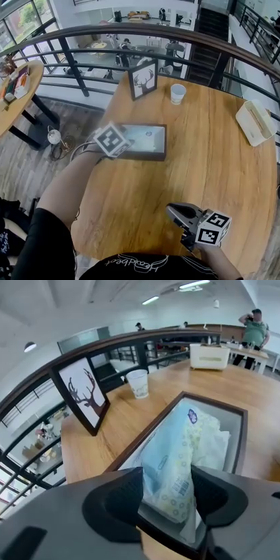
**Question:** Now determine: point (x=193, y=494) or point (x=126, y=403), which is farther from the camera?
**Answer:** point (x=126, y=403)

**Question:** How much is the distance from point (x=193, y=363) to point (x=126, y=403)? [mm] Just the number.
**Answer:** 426

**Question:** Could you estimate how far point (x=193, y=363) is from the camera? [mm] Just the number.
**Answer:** 466

